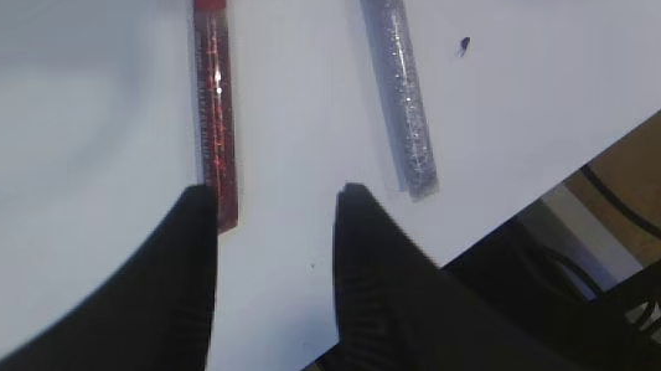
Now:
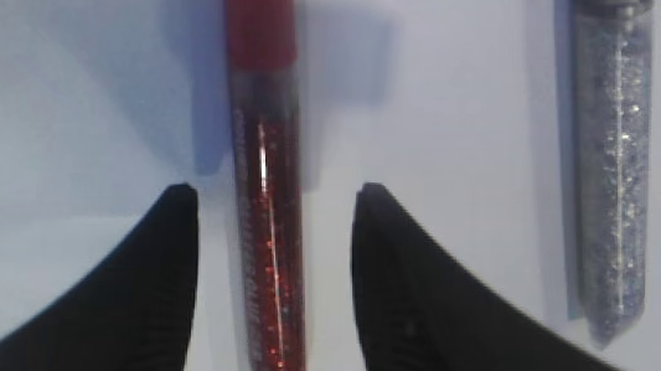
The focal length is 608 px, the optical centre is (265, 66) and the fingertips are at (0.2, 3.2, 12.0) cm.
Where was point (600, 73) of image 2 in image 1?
[380, 20]
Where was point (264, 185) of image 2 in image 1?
[211, 73]
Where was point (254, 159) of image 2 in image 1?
[206, 59]
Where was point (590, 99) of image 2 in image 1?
[378, 36]
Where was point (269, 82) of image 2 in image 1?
[213, 16]
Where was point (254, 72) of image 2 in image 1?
[206, 11]
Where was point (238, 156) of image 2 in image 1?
[198, 59]
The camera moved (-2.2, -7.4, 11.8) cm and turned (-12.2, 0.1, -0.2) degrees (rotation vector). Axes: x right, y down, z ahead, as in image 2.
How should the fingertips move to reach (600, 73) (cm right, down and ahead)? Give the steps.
In image 1: (380, 20)
Lens distortion: small
Without the rotation = (380, 20) rotated by (12.2, -0.1, 0.2) degrees = (384, -114)
Shift in x = 384 - 600 = -216 px
Pixels from centre = 384 - 265 = 119 px
Depth = (focal length · move right - pixels from centre · move ahead) / shift = (608 · (-2.2) - 119 · 11.8) / (-216) = (-1337.6 - 1404.2) / (-216) = -2741.8 / (-216) = 12.7 cm
Right of the camera = (x - centre x) · depth / focal length = (600 - 265) · 12.7 / 608 = 7.0 cm
Down from the camera = (y - centre y) · depth / focal length = (73 - 66) · 12.7 / 608 = 0.1 cm
Offset = (right, down, depth) - fingertips = (7.0, 0.1, 12.7) - (0.2, 3.2, 12.0) = (6.8, -3.1, 0.7) cm
Would closing now pinch that exact spot? no
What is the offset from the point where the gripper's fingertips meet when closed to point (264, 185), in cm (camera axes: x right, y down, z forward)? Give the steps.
In image 1: (211, 73)
Lens distortion: small
Without the rotation = (211, 73) rotated by (12.2, -0.1, 0.2) degrees = (209, -58)
Shift in y = -58 - 185 = -243 px
Pixels from centre = -58 - 66 = -124 px
Depth = (focal length · move down - pixels from centre · move ahead) / shift = (608 · (-7.4) - (-124) · 11.8) / (-243) = (-4499.2 - (-1463.2)) / (-243) = -3036 / (-243) = 12.5 cm
Right of the camera = (x - centre x) · depth / focal length = (264 - 265) · 12.5 / 608 = 0.0 cm
Down from the camera = (y - centre y) · depth / focal length = (185 - 66) · 12.5 / 608 = 2.4 cm
Offset = (right, down, depth) - fingertips = (0.0, 2.4, 12.5) - (0.2, 3.2, 12.0) = (-0.2, -0.8, 0.5) cm
Would closing now pinch that exact spot? maybe
